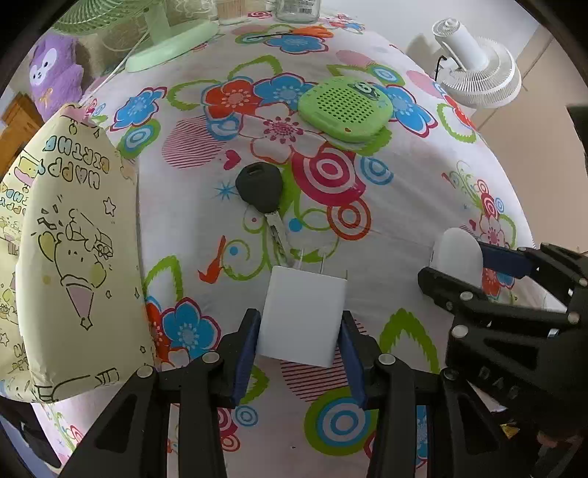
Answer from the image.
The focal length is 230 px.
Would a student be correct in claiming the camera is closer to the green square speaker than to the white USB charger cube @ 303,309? no
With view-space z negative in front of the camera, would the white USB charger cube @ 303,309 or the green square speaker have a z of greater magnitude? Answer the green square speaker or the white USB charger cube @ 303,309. the green square speaker
